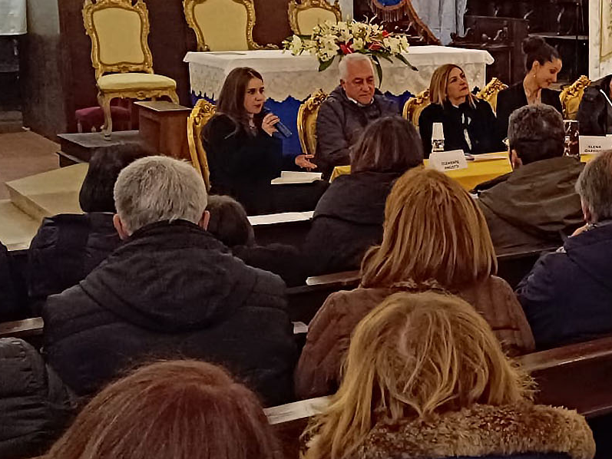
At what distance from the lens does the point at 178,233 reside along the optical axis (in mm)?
2476

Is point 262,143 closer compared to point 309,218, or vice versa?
point 309,218

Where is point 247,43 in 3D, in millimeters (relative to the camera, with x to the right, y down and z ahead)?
(-544, -1735, 9611)

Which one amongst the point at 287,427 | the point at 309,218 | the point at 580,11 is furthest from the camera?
the point at 580,11

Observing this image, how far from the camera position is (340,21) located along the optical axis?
9.62 m

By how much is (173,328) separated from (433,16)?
342 inches

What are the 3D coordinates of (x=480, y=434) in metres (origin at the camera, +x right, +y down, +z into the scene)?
(0.25, 0.30, 1.52)

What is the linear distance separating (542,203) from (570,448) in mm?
2313

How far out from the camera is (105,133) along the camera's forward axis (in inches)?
302

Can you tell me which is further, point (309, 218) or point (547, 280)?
point (309, 218)

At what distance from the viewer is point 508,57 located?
10.9 metres

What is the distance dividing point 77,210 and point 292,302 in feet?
10.5

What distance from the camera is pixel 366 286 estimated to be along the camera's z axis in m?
2.60

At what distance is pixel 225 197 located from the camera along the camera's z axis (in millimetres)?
3295

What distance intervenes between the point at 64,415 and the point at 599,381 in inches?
51.3

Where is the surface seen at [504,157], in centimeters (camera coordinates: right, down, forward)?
(105, -38, 543)

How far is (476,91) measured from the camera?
777 cm

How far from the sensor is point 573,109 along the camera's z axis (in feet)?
21.4

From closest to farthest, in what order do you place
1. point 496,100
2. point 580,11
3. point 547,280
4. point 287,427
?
point 287,427
point 547,280
point 496,100
point 580,11

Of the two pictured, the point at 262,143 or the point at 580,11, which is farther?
the point at 580,11

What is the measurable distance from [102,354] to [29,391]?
0.34 m

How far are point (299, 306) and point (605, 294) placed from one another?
1.00 meters

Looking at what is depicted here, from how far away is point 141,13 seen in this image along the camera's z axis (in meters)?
9.16
